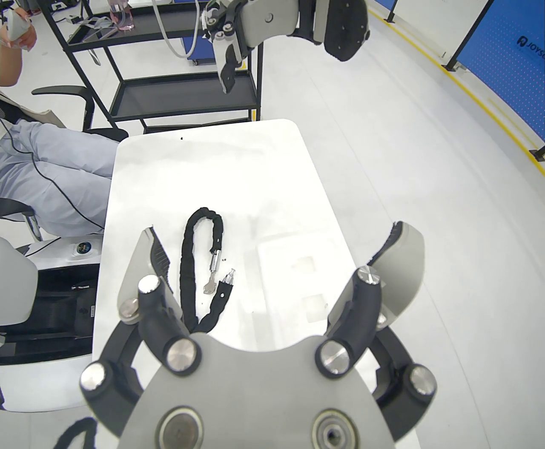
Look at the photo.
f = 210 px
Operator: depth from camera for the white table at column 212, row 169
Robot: around 59.9 cm
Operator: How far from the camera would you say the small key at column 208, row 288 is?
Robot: around 45.2 cm
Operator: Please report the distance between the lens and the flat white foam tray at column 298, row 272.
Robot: around 44.9 cm
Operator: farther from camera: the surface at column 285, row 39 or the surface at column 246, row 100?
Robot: the surface at column 285, row 39
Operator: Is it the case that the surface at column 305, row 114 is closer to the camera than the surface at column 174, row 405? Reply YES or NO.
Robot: NO
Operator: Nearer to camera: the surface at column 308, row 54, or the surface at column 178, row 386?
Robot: the surface at column 178, row 386
